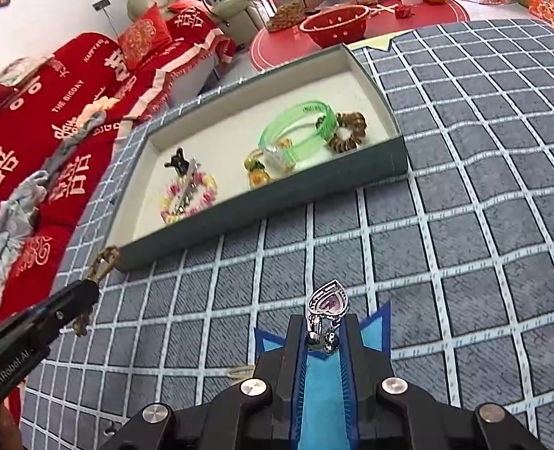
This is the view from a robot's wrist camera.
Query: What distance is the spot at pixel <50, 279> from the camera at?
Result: approximately 29.4 in
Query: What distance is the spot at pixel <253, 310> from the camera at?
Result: approximately 8.3 in
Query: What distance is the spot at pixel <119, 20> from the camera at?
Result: approximately 90.1 in
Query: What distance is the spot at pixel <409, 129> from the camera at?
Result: approximately 9.9 in
